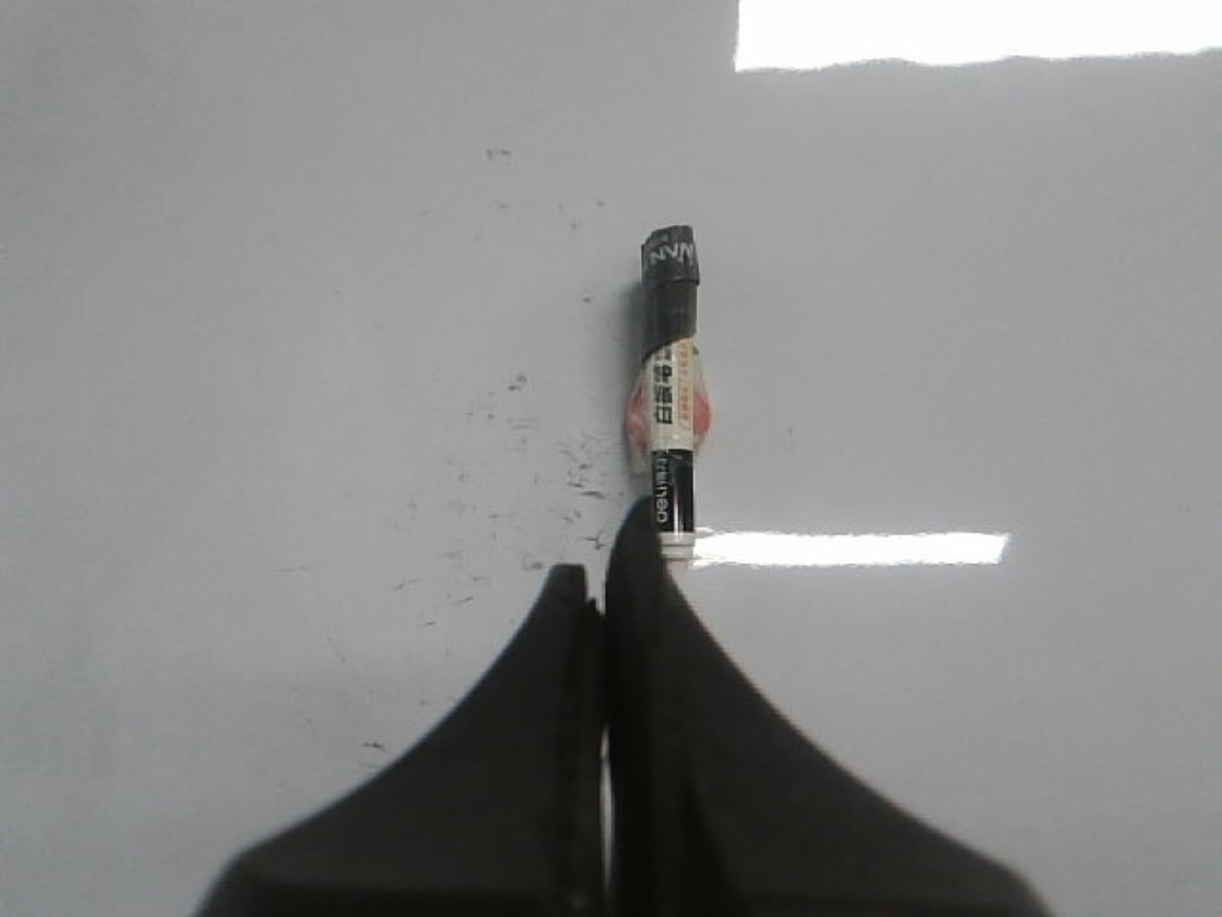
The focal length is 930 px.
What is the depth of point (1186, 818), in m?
0.316
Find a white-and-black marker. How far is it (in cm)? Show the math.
Location: (669, 253)
Edge pixels: (670, 228), (670, 558)
Apparent span = 558 - 228 = 330 px
Physical span ≈ 11.4 cm
Depth = focal length · physical span / apparent span = 930 · 11.4 / 330 = 32.1 cm
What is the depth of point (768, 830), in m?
0.064
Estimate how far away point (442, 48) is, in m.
0.371
